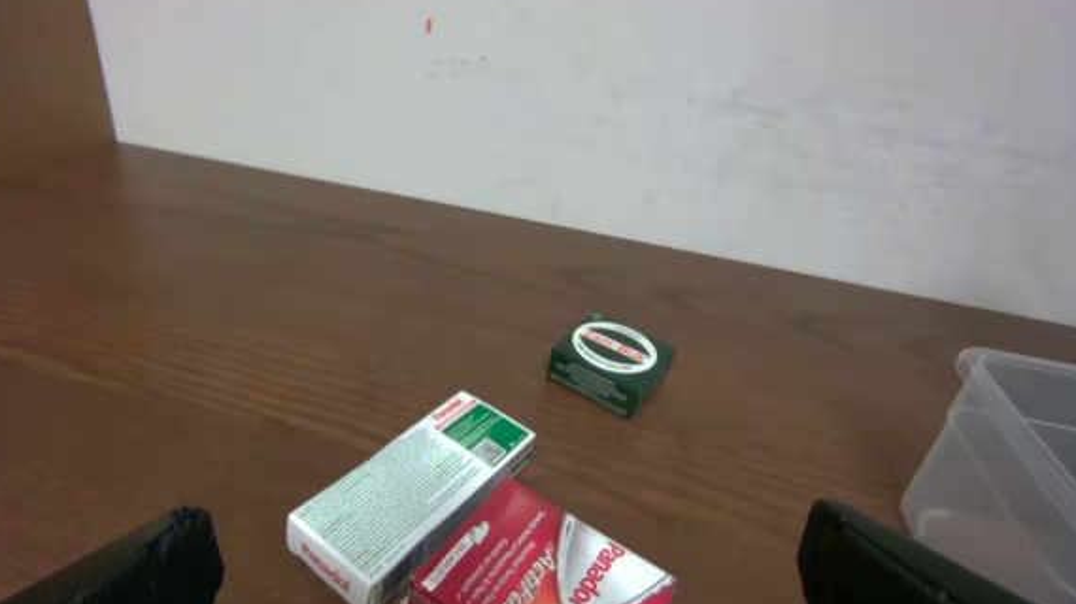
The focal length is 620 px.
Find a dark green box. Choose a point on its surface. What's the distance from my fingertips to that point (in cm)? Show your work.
Where the fingertips would meet: pixel (489, 535), depth ≈ 9.5 cm
Dark green box: pixel (610, 363), depth ≈ 38.3 cm
Ahead = object depth - fingertip depth = 38.3 - 9.5 = 28.8 cm
Right of the fingertips ≈ 7.3 cm
Down from the fingertips ≈ -0.6 cm
Distance = √(ahead² + right² + down²) = √(28.8² + 7.3² + (-0.6)²) = 29.7 cm
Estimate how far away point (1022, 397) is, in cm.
27.3
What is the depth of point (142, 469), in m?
0.305
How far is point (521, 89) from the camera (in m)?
0.557
